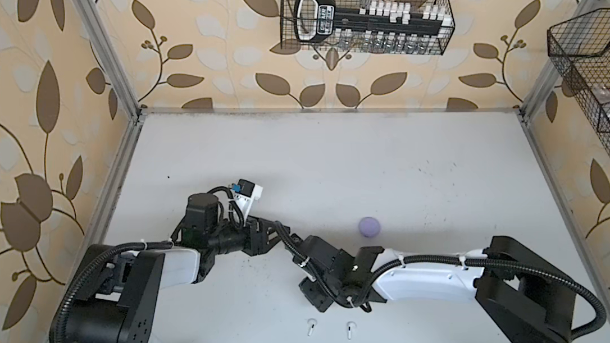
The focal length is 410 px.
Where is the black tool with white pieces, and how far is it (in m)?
(318, 16), 0.847 m
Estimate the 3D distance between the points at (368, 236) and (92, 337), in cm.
64.4
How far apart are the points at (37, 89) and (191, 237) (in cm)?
45.1
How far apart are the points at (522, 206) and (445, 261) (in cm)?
59.4
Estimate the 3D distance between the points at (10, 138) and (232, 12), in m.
0.546
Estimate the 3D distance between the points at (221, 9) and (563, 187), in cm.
100.3
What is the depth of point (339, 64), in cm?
113.4
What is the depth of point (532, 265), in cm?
49.8
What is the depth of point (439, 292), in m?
0.536
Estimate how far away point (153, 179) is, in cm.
108.7
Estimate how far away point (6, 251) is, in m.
0.758
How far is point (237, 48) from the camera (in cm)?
109.4
